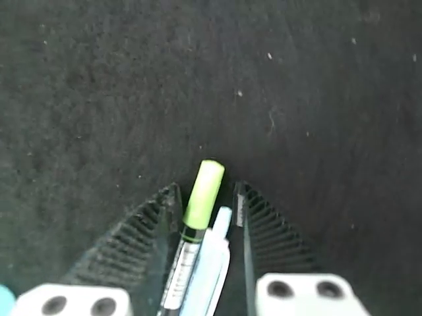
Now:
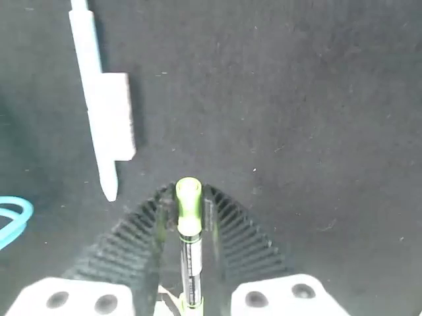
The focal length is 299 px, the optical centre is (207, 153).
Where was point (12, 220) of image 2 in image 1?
out of view
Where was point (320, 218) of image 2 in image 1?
out of view
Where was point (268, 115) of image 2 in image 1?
out of view
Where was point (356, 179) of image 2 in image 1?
out of view
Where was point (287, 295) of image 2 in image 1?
on the gripper
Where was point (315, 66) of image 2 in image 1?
out of view
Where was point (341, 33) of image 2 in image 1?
out of view
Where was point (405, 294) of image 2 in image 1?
out of view
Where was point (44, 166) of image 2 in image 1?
out of view
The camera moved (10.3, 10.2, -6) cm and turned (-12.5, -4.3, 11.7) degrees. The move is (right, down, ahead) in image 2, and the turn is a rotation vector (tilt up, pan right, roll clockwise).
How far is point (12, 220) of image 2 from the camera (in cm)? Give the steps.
In image 1: out of view, so can't triangulate
Depth by eye ≈ 25.7 cm
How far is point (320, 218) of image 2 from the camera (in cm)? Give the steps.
In image 1: out of view, so can't triangulate
Depth by eye ≈ 24.9 cm
